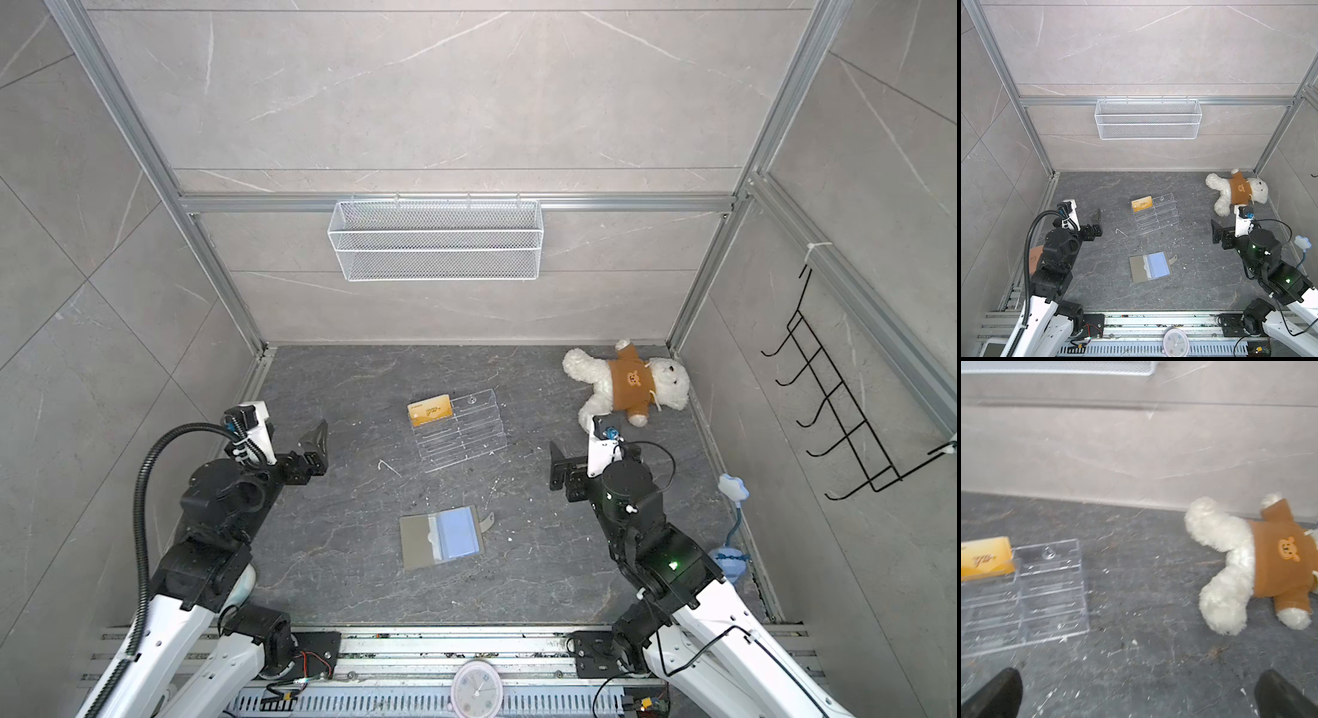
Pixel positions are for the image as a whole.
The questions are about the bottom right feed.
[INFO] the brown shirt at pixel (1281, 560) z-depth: 37.7 centimetres.
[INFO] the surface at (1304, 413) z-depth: 46.4 centimetres.
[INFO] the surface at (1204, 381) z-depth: 46.0 centimetres.
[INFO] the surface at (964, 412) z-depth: 58.1 centimetres.
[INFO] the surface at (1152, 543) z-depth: 53.0 centimetres.
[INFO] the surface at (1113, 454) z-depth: 57.8 centimetres.
